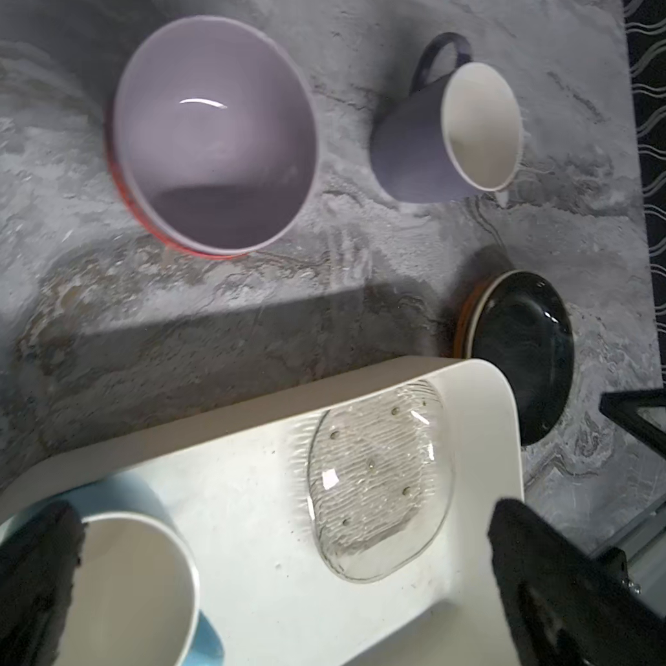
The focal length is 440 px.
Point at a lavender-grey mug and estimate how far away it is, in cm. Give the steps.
Location: (425, 162)
Edges: (403, 101), (516, 170)
Size in pixels = sqrt((516 - 403)**2 + (170 - 101)**2) = 132 px
True size ~ 10.0 cm
Distance from the camera = focal length * true size / size in pixels = 440 * 10.0 / 132 = 33.3 cm
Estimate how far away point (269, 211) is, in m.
0.26
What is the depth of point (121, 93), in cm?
20.4
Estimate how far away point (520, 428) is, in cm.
42.5
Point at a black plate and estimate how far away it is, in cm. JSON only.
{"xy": [520, 337], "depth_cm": 44.1}
